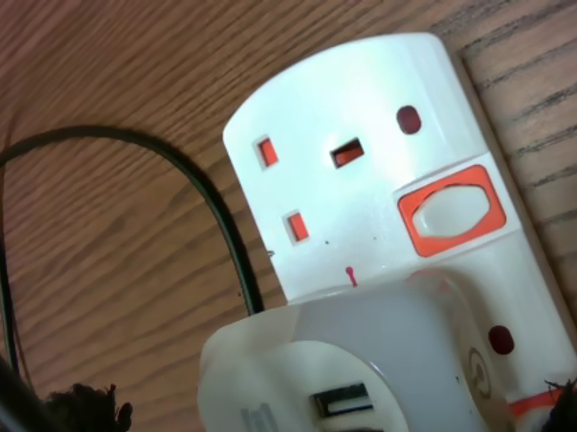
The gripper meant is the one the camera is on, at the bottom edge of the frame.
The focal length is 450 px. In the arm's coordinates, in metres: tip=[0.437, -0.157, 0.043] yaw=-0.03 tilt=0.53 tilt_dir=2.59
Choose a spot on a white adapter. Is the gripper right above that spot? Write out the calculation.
White adapter: pixel (353, 388)
Where the gripper would land: (334, 412)
Gap right in the picture ~ 0.009 m
Gap up in the picture ~ 0.012 m
Picture right, in the arm's axes = (cos(yaw), sin(yaw)) = (cos(-0.03), sin(-0.03)) = (1.000, -0.030)
Picture up, in the arm's axes = (-sin(yaw), cos(yaw)) = (0.030, 1.000)
Move = gap right * picture right + gap up * picture up = 0.009 * (1.000, -0.030) + 0.012 * (0.030, 1.000) = (0.009, 0.012) m
New position = tip + move = (0.437, -0.157) + (0.009, 0.012) = (0.446, -0.145) m
Length of the move = sqrt(0.009**2 + 0.012**2) = 0.015 m
Lined up (within 0.02 m)? 0.015 < 0.02, so yes
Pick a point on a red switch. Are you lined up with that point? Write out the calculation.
Red switch: pixel (453, 209)
Where the gripper would land: (334, 412)
Gap right in the picture ~ 0.017 m
Gap up in the picture ~ 0.042 m
Picture right, in the arm's axes = (cos(yaw), sin(yaw)) = (cos(-0.03), sin(-0.03)) = (1.000, -0.030)
Picture up, in the arm's axes = (-sin(yaw), cos(yaw)) = (0.030, 1.000)
Move = gap right * picture right + gap up * picture up = 0.017 * (1.000, -0.030) + 0.042 * (0.030, 1.000) = (0.018, 0.041) m
New position = tip + move = (0.437, -0.157) + (0.018, 0.041) = (0.455, -0.116) m
Length of the move = sqrt(0.018**2 + 0.041**2) = 0.045 m
Lined up (within 0.02 m)? 0.045 >= 0.02, so no
